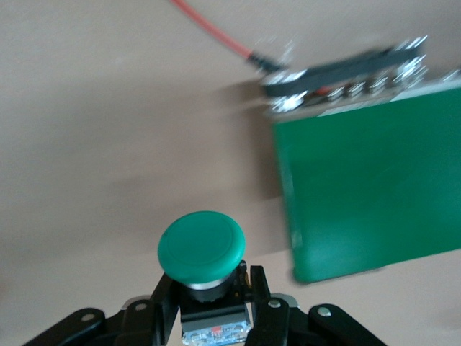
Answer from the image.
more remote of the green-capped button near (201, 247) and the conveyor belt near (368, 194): the conveyor belt
